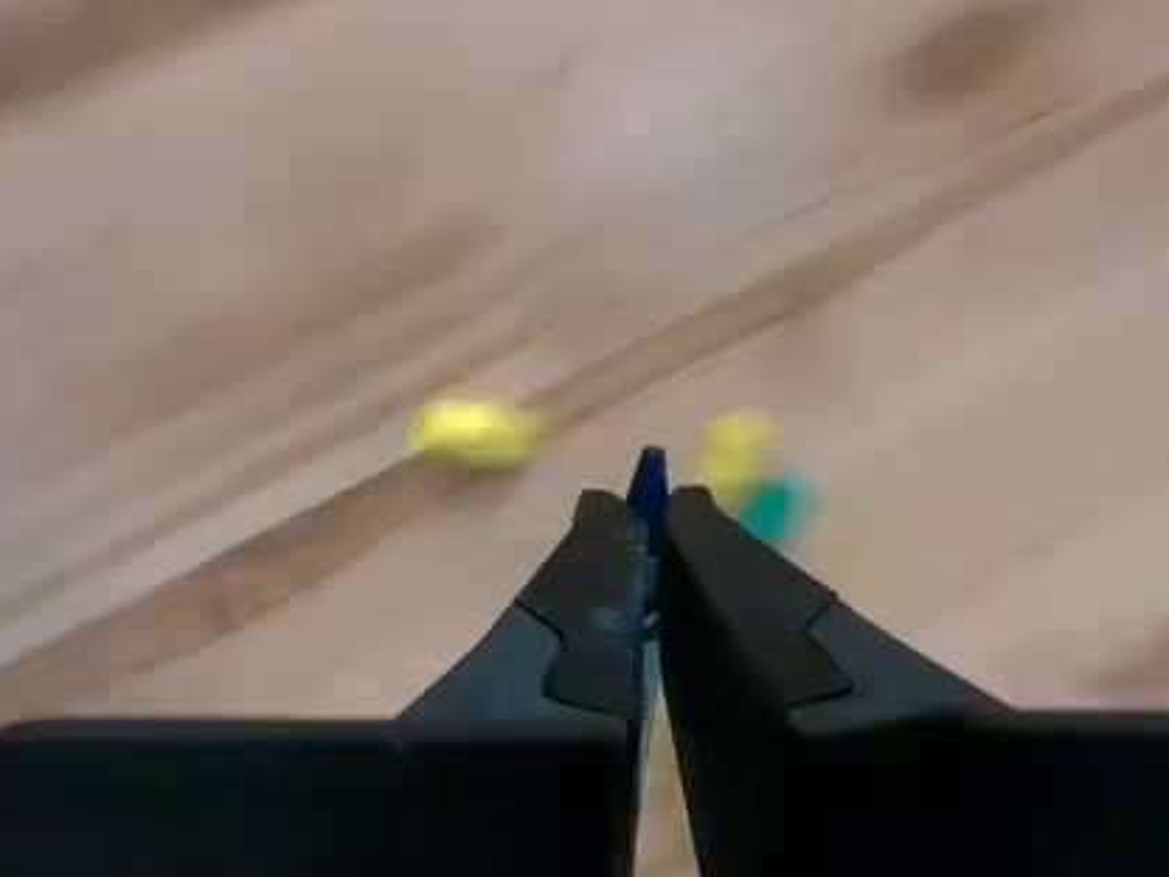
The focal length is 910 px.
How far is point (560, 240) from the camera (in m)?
0.185
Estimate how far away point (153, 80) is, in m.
0.165
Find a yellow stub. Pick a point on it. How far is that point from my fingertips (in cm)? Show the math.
Where the fingertips would meet: at (649, 538), depth: about 11.0 cm
Yellow stub: at (476, 431), depth: about 18.7 cm
Forward = object depth - fingertip depth = 18.7 - 11.0 = 7.7 cm
Right of the fingertips: about -2.8 cm
Down from the fingertips: about -0.8 cm
Straight-line distance = sqrt(forward^2 + right^2 + down^2) = sqrt(7.7^2 + (-2.8)^2 + (-0.8)^2) = 8.2 cm
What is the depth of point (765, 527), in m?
0.203
